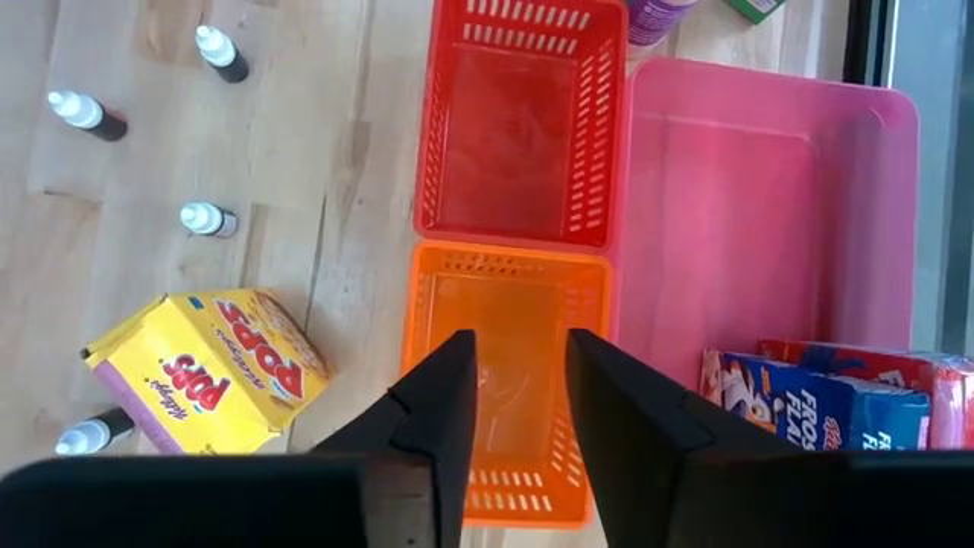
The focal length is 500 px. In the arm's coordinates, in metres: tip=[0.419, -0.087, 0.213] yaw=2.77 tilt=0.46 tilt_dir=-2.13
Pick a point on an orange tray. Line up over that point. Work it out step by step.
Orange tray: pixel (502, 379)
Where the gripper would land: (471, 331)
Gap right in the image ≈ 0.021 m
Gap up in the image ≈ -0.032 m
Image right, in the arm's axes = (cos(yaw), sin(yaw)) = (cos(2.77), sin(2.77)) = (-0.932, 0.363)
Image up, in the arm's axes = (-sin(yaw), cos(yaw)) = (-0.363, -0.932)
Move = gap right × image right + gap up × image up = 0.021 × (-0.932, 0.363) + (-0.032) × (-0.363, -0.932) = (-0.008, 0.037) m
Target = tip + move = (0.419, -0.087) + (-0.008, 0.037) = (0.411, -0.050) m
Distance to move = √((-0.008)² + 0.037²) = 0.038 m
Lined up before the move (within 0.02 m)? 0.038 ≥ 0.02, so no
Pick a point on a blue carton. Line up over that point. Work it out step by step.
Blue carton: pixel (830, 399)
Where the gripper would land: (471, 331)
Gap right in the image ≈ 0.166 m
Gap up in the image ≈ -0.031 m
Image right, in the arm's axes = (cos(yaw), sin(yaw)) = (cos(2.77), sin(2.77)) = (-0.932, 0.363)
Image up, in the arm's axes = (-sin(yaw), cos(yaw)) = (-0.363, -0.932)
Move = gap right × image right + gap up × image up = 0.166 × (-0.932, 0.363) + (-0.031) × (-0.363, -0.932) = (-0.143, 0.089) m
Target = tip + move = (0.419, -0.087) + (-0.143, 0.089) = (0.276, 0.002) m
Distance to move = √((-0.143)² + 0.089²) = 0.168 m
Lined up before the move (within 0.02 m)? 0.168 ≥ 0.02, so no
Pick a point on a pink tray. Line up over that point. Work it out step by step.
Pink tray: pixel (761, 229)
Where the gripper would land: (471, 331)
Gap right in the image ≈ 0.209 m
Gap up in the image ≈ 0.073 m
Image right, in the arm's axes = (cos(yaw), sin(yaw)) = (cos(2.77), sin(2.77)) = (-0.932, 0.363)
Image up, in the arm's axes = (-sin(yaw), cos(yaw)) = (-0.363, -0.932)
Move = gap right × image right + gap up × image up = 0.209 × (-0.932, 0.363) + 0.073 × (-0.363, -0.932) = (-0.221, 0.008) m
Target = tip + move = (0.419, -0.087) + (-0.221, 0.008) = (0.198, -0.079) m
Distance to move = √((-0.221)² + 0.008²) = 0.221 m
Lined up before the move (within 0.02 m)? 0.221 ≥ 0.02, so no
